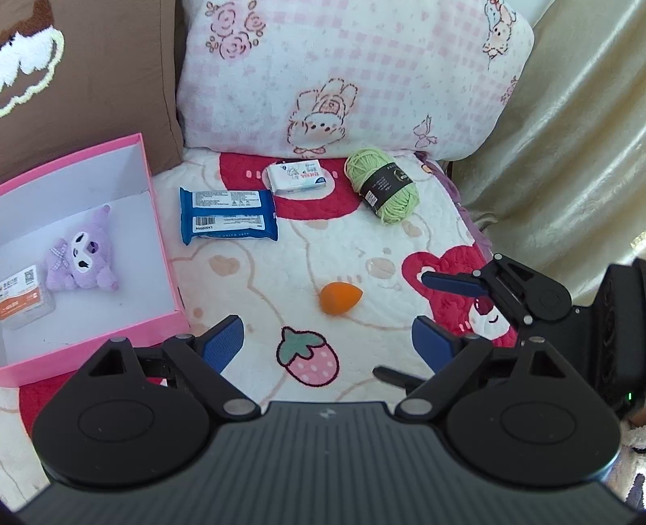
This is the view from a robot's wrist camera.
Coming at the orange sponge seen at column 337, row 298 from the side opposite the purple plush seen at column 81, row 261: is that the left or right in the camera image?
right
Suppose a tracker confused the two and placed the orange sponge seen at column 337, row 298 at the purple plush seen at column 81, row 261's location. In the image, is its error toward the right or left?
left
Cropping slivers off the image's upper edge, which object is lost sooner, the blue pack seen at column 223, row 214 or the orange sponge seen at column 337, row 298?
the blue pack
Could the gripper sweep through the whole left half of the photo and hit the part of the pink box seen at column 101, row 181?
yes
Suppose a camera move to centre the blue pack seen at column 223, row 214 is too large. Which side of centre will the blue pack seen at column 223, row 214 end up on, left or right?
right
If a hook dragged the pink box seen at column 101, row 181 horizontally until it reached the nearer side edge of the picture, would it move right or left?
left
